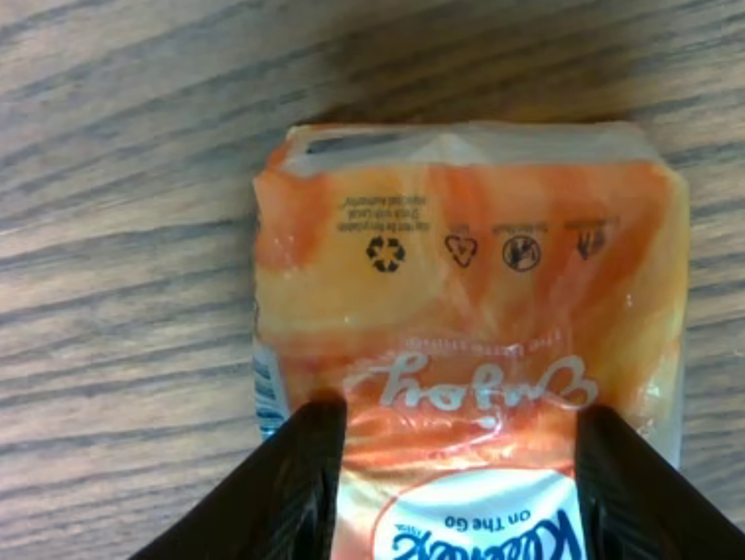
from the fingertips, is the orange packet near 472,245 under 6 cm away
Yes
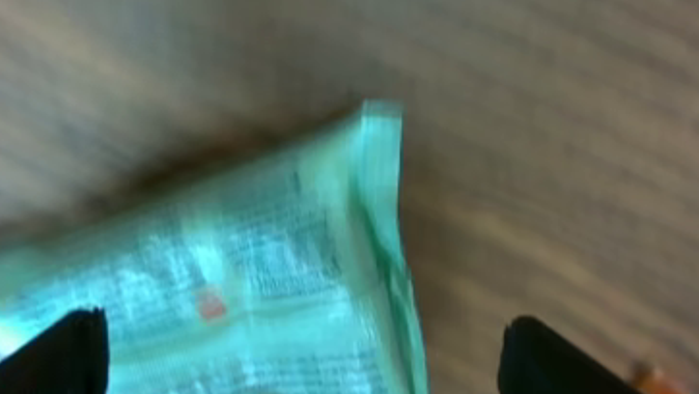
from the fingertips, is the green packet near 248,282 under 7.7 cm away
Yes
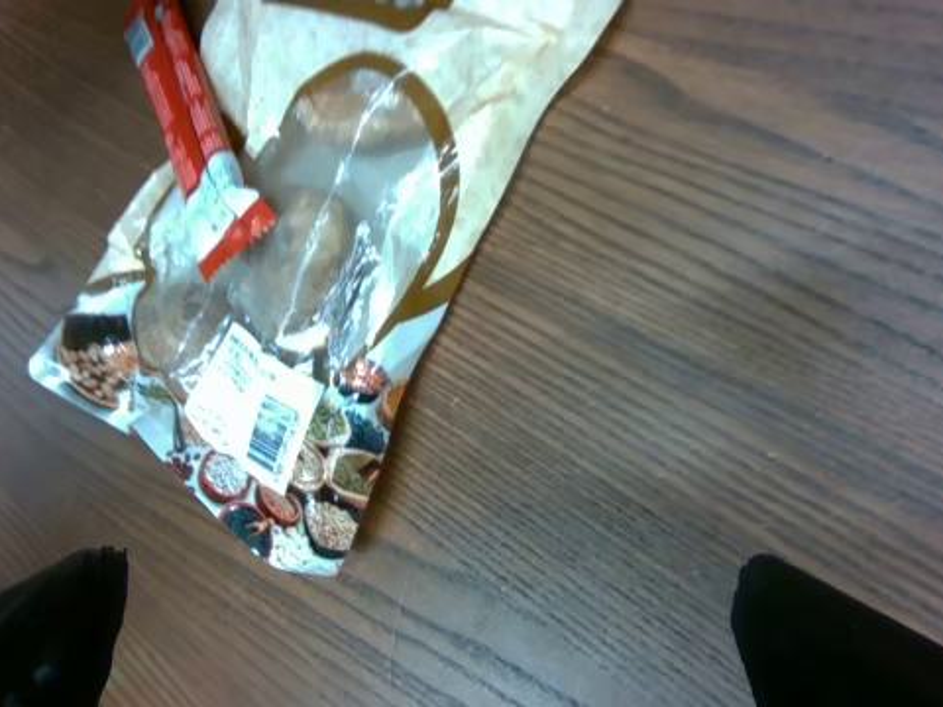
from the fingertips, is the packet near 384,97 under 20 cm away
Yes
